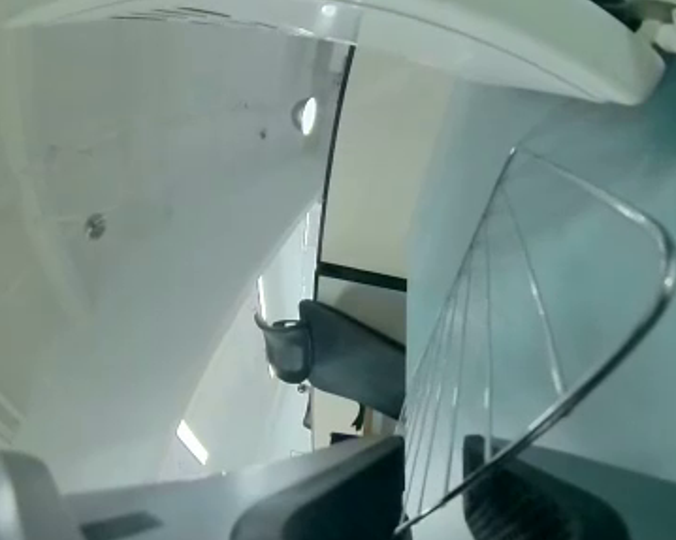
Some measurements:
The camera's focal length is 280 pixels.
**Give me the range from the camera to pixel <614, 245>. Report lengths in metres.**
About 0.075m.

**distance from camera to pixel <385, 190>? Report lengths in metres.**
I'd say 0.701m.

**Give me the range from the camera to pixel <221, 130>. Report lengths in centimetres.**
About 382.2cm.

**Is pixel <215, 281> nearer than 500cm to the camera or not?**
yes

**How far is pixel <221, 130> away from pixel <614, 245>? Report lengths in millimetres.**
Roughly 4538mm in a straight line.

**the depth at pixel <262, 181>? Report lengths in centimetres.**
Estimated at 452.4cm.

